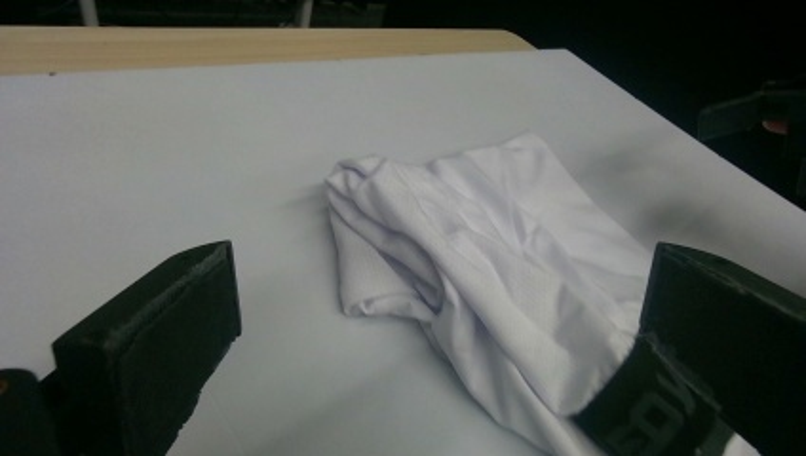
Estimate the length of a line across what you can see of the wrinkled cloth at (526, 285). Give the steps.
Physical size ~ 15.6 cm
Edges: (349, 160), (624, 354)
Size in pixels = sqrt((624 - 349)**2 + (354 - 160)**2) = 337 px
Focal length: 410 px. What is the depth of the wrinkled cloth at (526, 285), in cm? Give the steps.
Depth = focal length * physical size / size in pixels = 410 * 15.6 / 337 = 19.0 cm
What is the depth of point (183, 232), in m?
0.195
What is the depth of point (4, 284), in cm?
15.6
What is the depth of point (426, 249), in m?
0.189
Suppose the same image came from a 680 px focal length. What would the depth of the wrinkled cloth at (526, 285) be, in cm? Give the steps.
Depth = focal length * physical size / size in pixels = 680 * 15.6 / 337 = 31.5 cm
